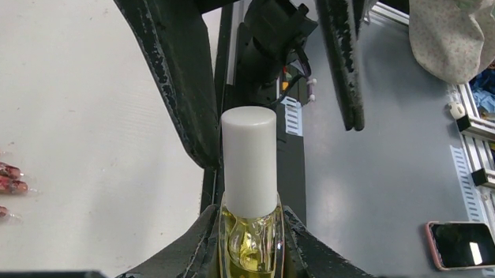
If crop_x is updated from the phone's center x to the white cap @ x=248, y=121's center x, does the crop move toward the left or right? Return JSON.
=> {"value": "left"}
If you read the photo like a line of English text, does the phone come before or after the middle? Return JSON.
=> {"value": "after"}
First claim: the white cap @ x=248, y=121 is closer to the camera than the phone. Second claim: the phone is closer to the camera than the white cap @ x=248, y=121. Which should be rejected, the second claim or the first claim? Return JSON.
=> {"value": "the second claim"}
